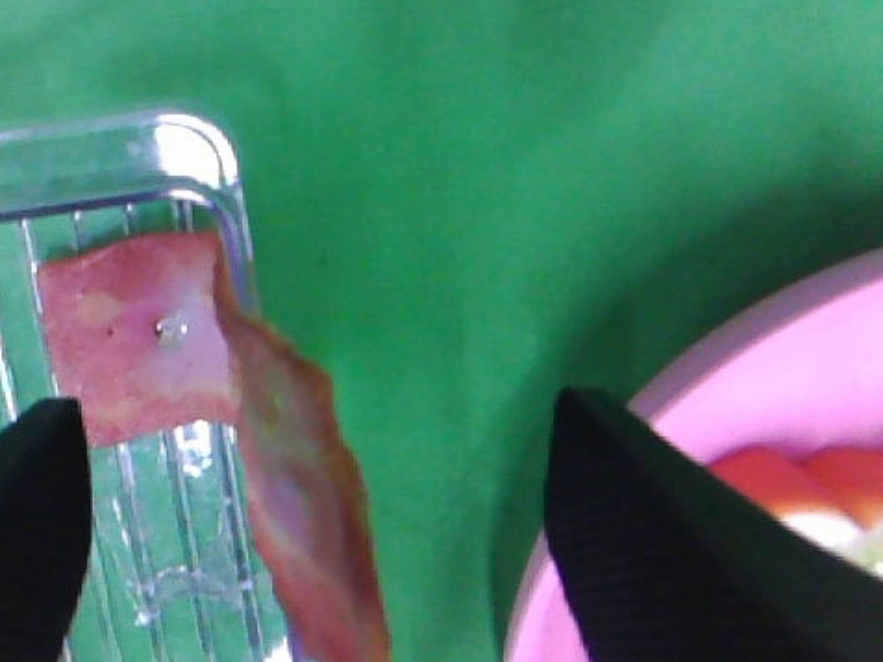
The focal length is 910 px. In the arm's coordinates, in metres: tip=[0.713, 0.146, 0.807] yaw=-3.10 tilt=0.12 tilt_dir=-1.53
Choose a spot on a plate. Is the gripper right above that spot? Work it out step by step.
Plate: pixel (806, 370)
Where the gripper would land: (314, 458)
Gap right in the picture ~ 0.101 m
Gap up in the picture ~ -0.011 m, ignoring height (the point only appears above the landing spot because of the viewpoint)
Picture right, in the arm's axes = (cos(yaw), sin(yaw)) = (cos(-3.10), sin(-3.10)) = (-0.999, -0.042)
Picture up, in the arm's axes = (-sin(yaw), cos(yaw)) = (0.042, -0.999)
Move = gap right * picture right + gap up * picture up = 0.101 * (-0.999, -0.042) + (-0.011) * (0.042, -0.999) = (-0.101, 0.007) m
Goal = tip + move = (0.713, 0.146) + (-0.101, 0.007) = (0.612, 0.153) m
Length of the move = sqrt((-0.101)**2 + 0.007**2) = 0.101 m
Lined up (within 0.02 m)? 0.101 >= 0.02, so no
